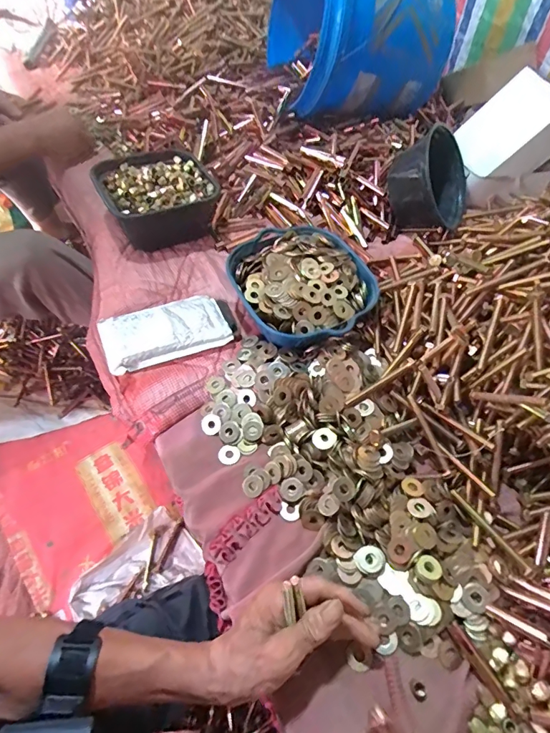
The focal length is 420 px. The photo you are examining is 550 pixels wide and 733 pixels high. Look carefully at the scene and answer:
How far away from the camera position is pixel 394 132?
0.81m

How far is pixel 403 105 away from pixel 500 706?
929 mm

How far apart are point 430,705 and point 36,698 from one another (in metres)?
0.34

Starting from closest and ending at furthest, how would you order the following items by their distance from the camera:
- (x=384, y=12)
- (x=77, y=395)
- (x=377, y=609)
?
(x=377, y=609), (x=384, y=12), (x=77, y=395)

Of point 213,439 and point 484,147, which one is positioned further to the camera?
point 484,147

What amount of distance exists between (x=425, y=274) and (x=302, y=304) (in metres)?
0.20

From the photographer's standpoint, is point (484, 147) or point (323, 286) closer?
point (323, 286)

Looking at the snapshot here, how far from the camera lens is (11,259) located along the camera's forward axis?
2.238ft

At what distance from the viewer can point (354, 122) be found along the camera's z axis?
2.696 ft

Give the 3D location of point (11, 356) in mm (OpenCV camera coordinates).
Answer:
(-651, -26, 1027)

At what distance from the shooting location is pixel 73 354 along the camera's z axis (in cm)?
104.0

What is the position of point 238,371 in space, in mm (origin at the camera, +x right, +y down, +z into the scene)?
(-48, 7, 548)

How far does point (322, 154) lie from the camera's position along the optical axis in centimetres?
75.6

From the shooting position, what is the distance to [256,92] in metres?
0.83

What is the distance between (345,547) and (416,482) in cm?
11.1

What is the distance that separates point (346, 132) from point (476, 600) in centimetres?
80.5

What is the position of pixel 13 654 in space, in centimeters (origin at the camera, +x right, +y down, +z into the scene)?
(-21.0, 23.2, 33.5)

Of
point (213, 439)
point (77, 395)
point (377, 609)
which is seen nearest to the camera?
point (377, 609)

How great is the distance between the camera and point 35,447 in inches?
37.37

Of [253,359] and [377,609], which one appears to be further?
[253,359]

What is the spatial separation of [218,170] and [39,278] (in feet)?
1.22

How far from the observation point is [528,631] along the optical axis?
1.214ft

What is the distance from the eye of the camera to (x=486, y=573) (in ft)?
1.42
